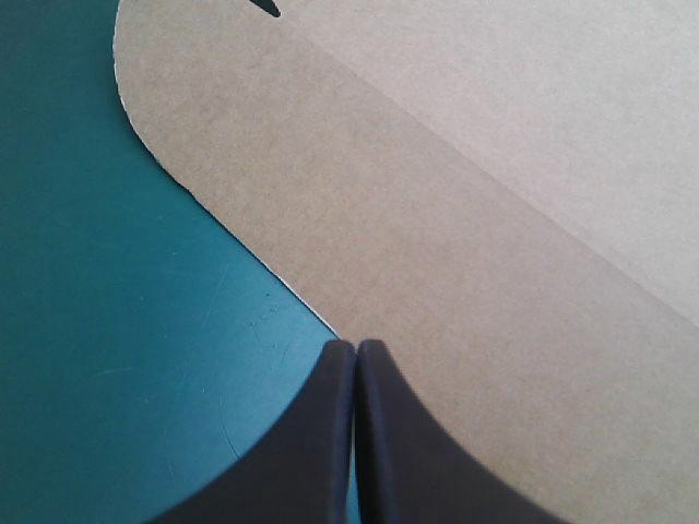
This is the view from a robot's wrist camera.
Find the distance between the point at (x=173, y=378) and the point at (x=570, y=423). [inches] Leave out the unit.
6.6
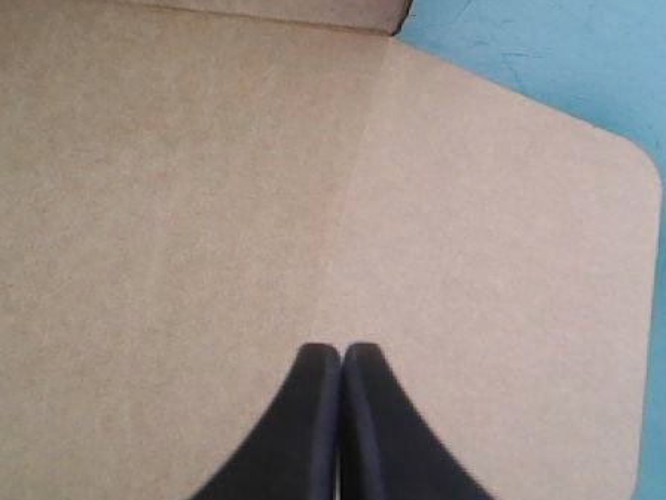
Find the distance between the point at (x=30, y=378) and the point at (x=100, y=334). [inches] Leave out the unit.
1.0
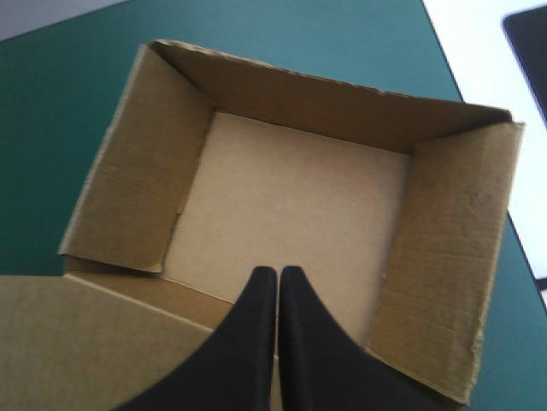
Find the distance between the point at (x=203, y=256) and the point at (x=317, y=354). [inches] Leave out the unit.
13.1
